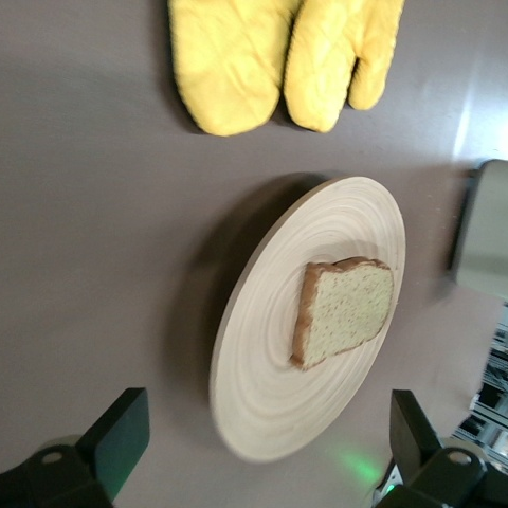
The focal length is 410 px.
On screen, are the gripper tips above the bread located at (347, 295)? no
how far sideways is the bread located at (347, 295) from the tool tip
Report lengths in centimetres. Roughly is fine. 7 to the right
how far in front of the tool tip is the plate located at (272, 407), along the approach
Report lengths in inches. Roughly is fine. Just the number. 10
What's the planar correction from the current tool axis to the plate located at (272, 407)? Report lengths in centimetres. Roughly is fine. 1 to the left, then 11 down
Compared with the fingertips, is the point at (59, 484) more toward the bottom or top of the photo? bottom
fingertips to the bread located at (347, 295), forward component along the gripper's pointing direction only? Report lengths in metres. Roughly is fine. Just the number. 0.28
